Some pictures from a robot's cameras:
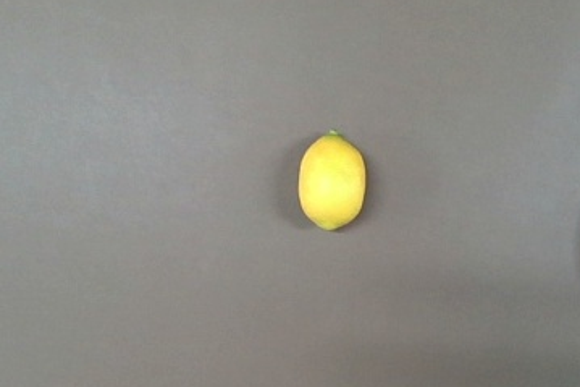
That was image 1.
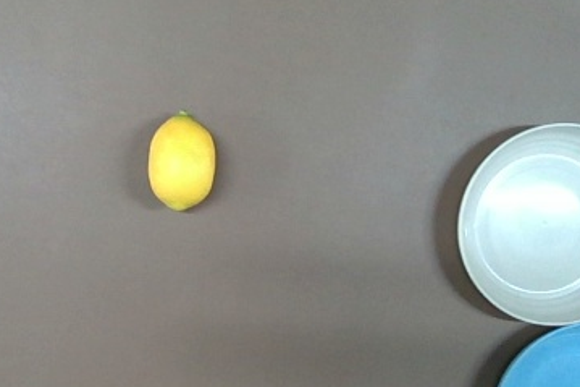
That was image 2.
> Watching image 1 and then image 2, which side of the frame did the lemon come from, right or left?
right
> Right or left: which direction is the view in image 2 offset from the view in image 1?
right
